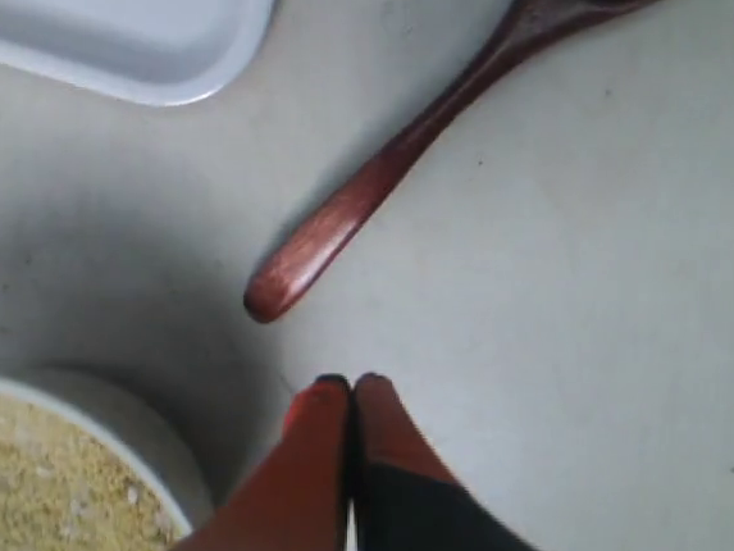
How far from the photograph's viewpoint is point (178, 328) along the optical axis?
0.659 feet

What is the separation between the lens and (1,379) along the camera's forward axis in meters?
0.149

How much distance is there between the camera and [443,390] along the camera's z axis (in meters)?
0.198

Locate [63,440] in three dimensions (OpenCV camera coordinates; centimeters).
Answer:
(-7.6, 4.1, 16.0)

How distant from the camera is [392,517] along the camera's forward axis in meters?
0.074

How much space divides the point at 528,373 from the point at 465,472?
3.8 centimetres

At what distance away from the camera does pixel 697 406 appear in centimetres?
19.1

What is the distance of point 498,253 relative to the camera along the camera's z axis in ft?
0.613

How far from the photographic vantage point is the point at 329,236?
0.606ft

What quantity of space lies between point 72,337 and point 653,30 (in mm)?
196

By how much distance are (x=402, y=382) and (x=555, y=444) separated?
5.0 centimetres

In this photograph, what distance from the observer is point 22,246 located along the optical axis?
0.201m

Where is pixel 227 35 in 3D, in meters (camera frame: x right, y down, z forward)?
(-0.040, -0.069, 0.177)

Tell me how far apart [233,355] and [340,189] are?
0.210ft

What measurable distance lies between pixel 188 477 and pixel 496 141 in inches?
5.09

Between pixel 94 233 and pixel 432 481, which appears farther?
pixel 94 233

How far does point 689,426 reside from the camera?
193 mm

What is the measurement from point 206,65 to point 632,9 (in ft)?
0.380

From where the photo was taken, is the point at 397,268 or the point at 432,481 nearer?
the point at 432,481

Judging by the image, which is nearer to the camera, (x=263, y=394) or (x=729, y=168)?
(x=729, y=168)

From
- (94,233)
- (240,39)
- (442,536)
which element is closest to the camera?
(442,536)

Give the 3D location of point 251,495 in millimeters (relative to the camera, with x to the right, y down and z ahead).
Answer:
(-14, 26, 77)

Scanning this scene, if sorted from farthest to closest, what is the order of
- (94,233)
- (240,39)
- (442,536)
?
(94,233) → (240,39) → (442,536)
